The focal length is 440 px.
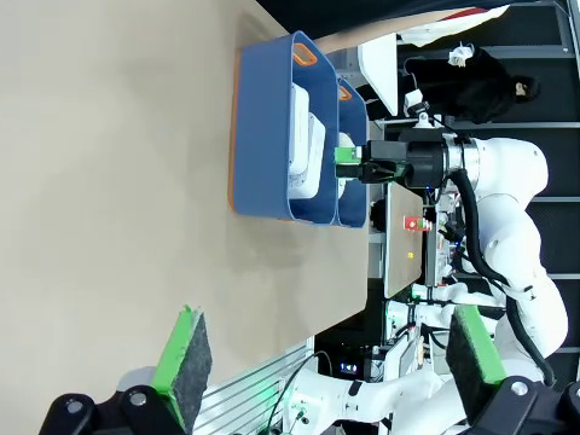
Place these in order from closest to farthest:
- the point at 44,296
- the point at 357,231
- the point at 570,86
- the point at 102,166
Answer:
1. the point at 44,296
2. the point at 102,166
3. the point at 357,231
4. the point at 570,86

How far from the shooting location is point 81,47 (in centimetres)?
36.2

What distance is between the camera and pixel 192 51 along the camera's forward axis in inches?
20.42

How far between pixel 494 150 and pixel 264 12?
0.436m

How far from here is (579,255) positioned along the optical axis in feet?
12.291

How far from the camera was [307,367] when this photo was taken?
4.049 ft

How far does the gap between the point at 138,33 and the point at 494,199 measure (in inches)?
20.63

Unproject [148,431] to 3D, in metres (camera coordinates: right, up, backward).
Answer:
(-0.033, -0.049, -0.088)

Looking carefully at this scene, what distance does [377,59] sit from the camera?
4.946 feet

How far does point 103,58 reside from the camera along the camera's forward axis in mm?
389

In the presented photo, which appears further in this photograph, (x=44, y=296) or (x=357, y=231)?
(x=357, y=231)

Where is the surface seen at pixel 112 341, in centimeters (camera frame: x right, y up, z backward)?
(-18.1, -12.7, -41.1)

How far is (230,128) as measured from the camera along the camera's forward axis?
1.996 ft

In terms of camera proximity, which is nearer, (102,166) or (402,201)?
(102,166)

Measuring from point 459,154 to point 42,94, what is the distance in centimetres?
54.4

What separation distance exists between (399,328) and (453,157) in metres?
1.918

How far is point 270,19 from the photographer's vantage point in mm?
701

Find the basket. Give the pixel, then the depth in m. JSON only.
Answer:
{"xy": [262, 125], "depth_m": 0.584}
